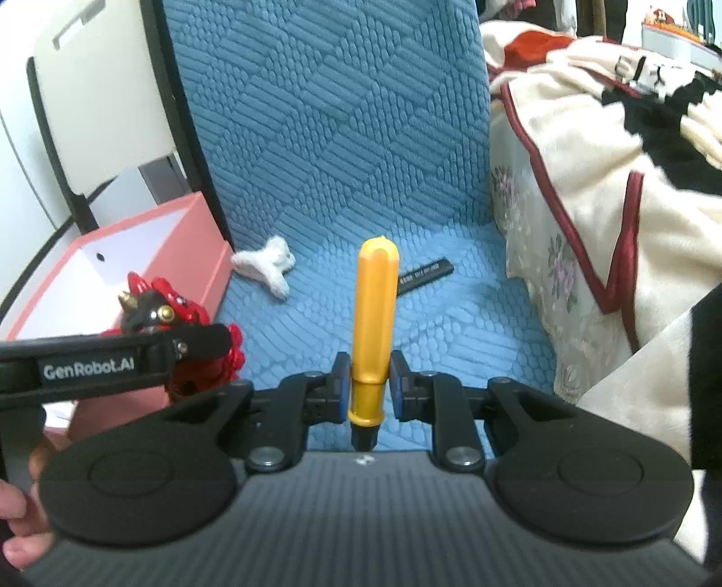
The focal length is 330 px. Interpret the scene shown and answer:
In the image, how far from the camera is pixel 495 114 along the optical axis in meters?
0.348

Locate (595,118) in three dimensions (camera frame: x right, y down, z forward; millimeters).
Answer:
(189, -131, 202)

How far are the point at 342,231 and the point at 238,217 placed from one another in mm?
146

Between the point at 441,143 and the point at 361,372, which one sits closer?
the point at 361,372

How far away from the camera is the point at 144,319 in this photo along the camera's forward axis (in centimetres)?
14.8

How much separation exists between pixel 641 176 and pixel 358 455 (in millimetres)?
219

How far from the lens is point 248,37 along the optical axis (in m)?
0.294

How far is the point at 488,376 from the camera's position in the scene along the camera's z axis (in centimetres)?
27.1

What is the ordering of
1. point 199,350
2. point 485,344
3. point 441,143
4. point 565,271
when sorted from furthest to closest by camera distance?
point 441,143 > point 485,344 > point 565,271 > point 199,350

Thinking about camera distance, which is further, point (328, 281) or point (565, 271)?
point (328, 281)

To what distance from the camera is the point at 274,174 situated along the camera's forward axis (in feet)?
1.301

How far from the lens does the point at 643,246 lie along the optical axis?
0.147 m

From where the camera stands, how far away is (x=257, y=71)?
0.321m

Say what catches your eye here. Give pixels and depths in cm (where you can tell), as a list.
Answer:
- yellow screwdriver handle (374, 316): 12.3 cm
- white chair (99, 90)

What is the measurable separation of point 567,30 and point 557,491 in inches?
61.43

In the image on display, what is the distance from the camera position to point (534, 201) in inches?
11.53

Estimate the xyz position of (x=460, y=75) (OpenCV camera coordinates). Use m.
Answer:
(0.108, -0.229, 0.315)

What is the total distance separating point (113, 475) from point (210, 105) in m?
0.414
